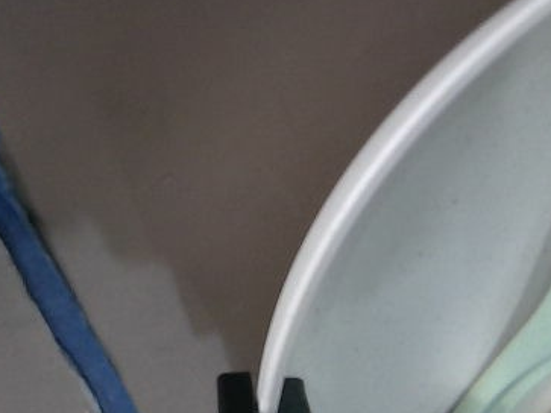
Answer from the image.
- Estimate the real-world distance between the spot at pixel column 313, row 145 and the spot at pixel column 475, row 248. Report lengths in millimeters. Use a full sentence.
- The actual distance between the spot at pixel column 313, row 145 and the spot at pixel column 475, row 248 is close to 47 millimeters.
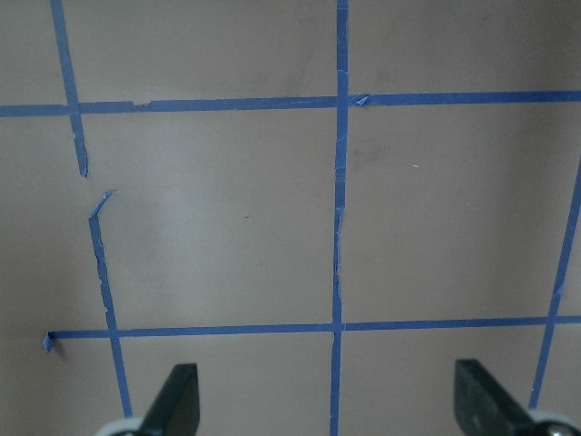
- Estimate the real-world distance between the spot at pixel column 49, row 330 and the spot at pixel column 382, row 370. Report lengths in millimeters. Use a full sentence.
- The actual distance between the spot at pixel column 49, row 330 and the spot at pixel column 382, row 370 is close to 369 millimeters.
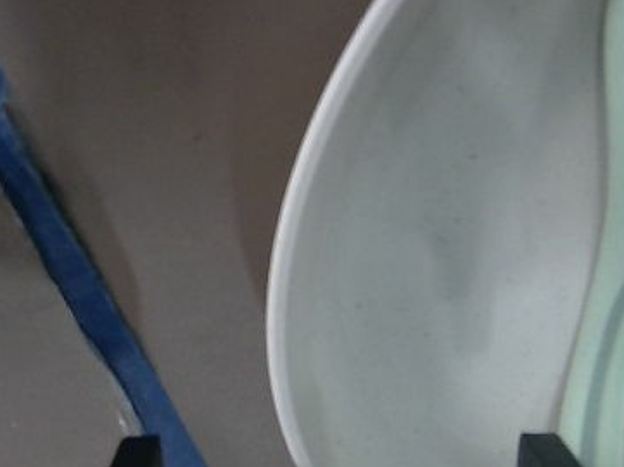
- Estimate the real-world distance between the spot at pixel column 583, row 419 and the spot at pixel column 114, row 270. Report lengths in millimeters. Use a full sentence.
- The actual distance between the spot at pixel column 583, row 419 and the spot at pixel column 114, row 270 is close to 115 millimeters.
